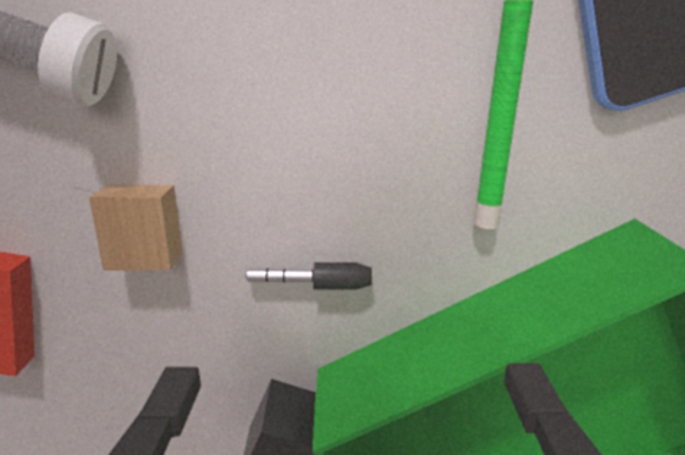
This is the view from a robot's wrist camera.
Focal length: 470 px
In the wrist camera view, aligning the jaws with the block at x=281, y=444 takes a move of 3 centimeters left and 8 centimeters down.
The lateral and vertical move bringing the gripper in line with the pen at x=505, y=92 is 6 centimeters right and 7 centimeters up.
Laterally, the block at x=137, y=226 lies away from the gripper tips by 9 centimeters left.
